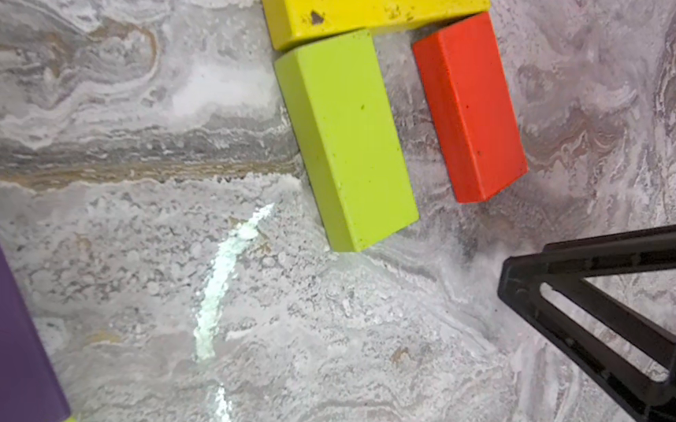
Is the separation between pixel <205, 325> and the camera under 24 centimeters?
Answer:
Yes.
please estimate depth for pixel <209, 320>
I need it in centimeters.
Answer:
Around 15.5 centimeters.
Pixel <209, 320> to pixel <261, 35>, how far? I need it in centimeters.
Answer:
Around 8.4 centimeters.
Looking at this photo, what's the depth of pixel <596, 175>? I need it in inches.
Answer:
Around 10.8 inches.
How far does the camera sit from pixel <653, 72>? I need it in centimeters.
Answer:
Around 30.9 centimeters.
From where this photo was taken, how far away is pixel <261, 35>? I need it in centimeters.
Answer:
Around 17.2 centimeters.
